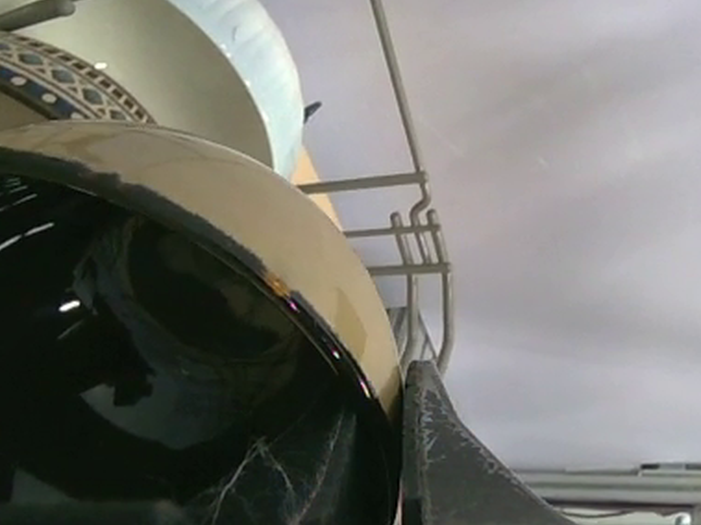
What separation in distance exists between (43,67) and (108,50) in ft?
0.191

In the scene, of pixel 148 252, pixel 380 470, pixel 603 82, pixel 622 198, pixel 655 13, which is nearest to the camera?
pixel 380 470

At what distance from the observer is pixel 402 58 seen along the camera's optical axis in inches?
21.67

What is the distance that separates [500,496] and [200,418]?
112 millimetres

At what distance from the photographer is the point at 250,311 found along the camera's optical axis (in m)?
0.170

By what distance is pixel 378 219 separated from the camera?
66.7cm

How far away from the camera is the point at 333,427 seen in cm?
10.3

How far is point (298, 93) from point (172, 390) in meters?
0.130

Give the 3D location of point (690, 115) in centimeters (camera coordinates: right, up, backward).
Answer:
(25.6, 11.1, -51.5)

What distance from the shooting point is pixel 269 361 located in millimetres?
173

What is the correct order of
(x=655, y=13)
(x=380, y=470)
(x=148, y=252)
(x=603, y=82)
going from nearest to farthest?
(x=380, y=470) < (x=148, y=252) < (x=655, y=13) < (x=603, y=82)

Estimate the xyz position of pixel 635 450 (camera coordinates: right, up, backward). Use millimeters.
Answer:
(332, -220, -810)

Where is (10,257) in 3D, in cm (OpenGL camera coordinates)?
(-7.2, 0.1, -16.0)

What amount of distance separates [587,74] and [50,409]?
45.6cm

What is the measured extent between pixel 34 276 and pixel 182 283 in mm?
31

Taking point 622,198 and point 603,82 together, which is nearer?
point 603,82

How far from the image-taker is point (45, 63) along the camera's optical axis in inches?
7.27

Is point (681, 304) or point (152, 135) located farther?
point (681, 304)

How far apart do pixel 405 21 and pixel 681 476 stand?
0.615 m

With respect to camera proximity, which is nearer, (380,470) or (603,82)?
(380,470)

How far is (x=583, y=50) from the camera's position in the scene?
50.5 cm

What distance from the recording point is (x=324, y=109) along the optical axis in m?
0.602

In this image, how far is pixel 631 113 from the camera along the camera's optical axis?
1.732 ft
